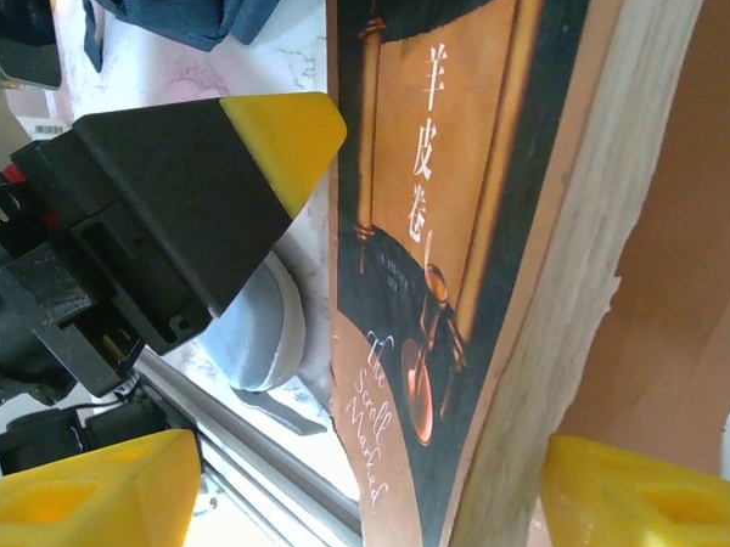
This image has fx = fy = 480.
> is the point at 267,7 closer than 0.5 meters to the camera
Yes
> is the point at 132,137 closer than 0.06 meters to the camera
No
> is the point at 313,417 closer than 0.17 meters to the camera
No
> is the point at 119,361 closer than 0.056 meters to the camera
No
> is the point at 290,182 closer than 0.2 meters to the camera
Yes
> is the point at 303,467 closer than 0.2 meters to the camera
No
